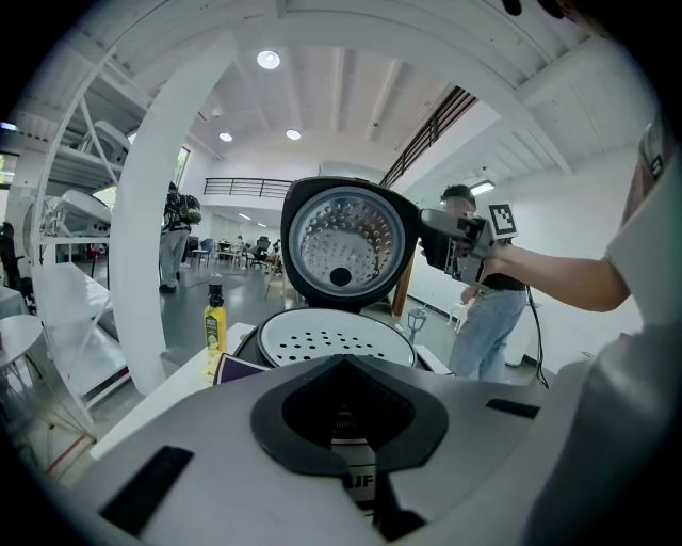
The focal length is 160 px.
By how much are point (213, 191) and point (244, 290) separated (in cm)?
634.8

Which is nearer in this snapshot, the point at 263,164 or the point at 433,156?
the point at 433,156

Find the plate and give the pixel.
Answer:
(336, 340)

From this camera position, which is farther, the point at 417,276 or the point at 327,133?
the point at 327,133

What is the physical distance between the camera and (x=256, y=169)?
567.3 centimetres

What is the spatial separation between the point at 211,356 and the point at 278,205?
22.052ft

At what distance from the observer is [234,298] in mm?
2179

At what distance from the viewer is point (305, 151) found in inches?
226.35

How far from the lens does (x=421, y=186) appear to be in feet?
8.589

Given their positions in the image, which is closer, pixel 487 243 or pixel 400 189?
pixel 487 243

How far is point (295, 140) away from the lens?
5545mm

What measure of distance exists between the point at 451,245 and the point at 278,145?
810.3cm

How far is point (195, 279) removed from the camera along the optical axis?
2566mm

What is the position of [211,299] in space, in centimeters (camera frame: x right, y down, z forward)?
(-33.8, 6.3, 35.3)

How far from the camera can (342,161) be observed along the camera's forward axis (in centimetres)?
596.9

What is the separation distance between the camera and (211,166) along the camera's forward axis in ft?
17.497

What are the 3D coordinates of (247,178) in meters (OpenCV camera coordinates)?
(-3.911, -4.060, 5.640)

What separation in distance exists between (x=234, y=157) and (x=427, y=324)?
9093 millimetres
